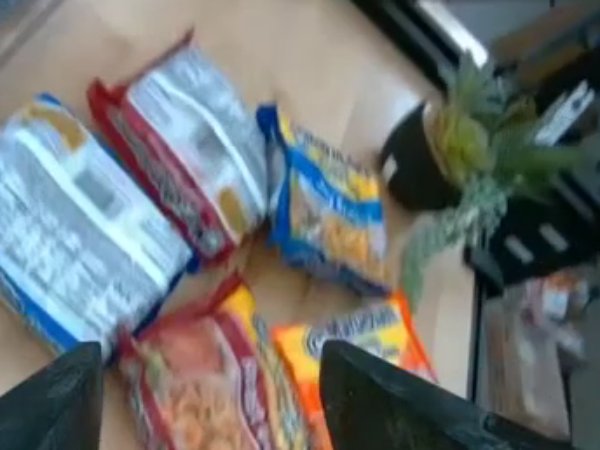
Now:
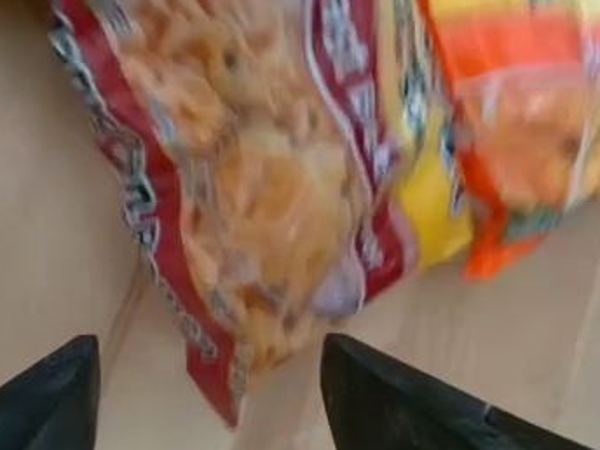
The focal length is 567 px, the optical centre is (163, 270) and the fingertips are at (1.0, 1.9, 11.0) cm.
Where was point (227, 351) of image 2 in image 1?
out of view
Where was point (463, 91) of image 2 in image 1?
[314, 419]
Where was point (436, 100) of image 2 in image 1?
[300, 425]
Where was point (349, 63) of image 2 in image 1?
[256, 416]
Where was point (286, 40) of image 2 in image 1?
[230, 407]
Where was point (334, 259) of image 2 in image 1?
out of view
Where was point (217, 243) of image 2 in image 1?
out of view
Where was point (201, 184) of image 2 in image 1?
out of view
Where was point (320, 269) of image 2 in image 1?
out of view
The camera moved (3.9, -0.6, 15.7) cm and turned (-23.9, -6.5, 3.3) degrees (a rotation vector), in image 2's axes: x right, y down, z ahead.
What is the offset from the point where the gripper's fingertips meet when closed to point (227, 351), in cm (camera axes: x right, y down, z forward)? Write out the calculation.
Same point in image 1: out of view, so can't triangulate
Estimated depth ≈ 12.0 cm
Right of the camera = (x - centre x) · depth / focal length = (227 - 163) · 12.0 / 567 = 1.4 cm
Down from the camera = (y - centre y) · depth / focal length = (351 - 270) · 12.0 / 567 = 1.7 cm
Offset = (right, down, depth) - fingertips = (1.4, 1.7, 12.0) - (1.0, 1.9, 11.0) = (0.4, -0.2, 1.0) cm
Between the fingers? maybe
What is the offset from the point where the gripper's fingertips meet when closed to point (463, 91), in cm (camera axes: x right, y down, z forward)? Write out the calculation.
Same point in image 1: (314, 419)
Lens distortion: small
Without the rotation = (314, 419) rotated by (23.9, 6.5, -3.3) degrees = (384, 168)
Shift in x = 384 - 463 = -79 px
Pixels from centre = 384 - 163 = 221 px
Depth = (focal length · move right - pixels from centre · move ahead) / shift = (567 · 3.9 - 221 · 15.7) / (-79) = (2211.3 - 3469.7) / (-79) = -1258.4 / (-79) = 15.9 cm
Right of the camera = (x - centre x) · depth / focal length = (463 - 163) · 15.9 / 567 = 8.4 cm
Down from the camera = (y - centre y) · depth / focal length = (91 - 270) · 15.9 / 567 = -5.0 cm
Offset = (right, down, depth) - fingertips = (8.4, -5.0, 15.9) - (1.0, 1.9, 11.0) = (7.4, -6.9, 4.9) cm
Between the fingers? no
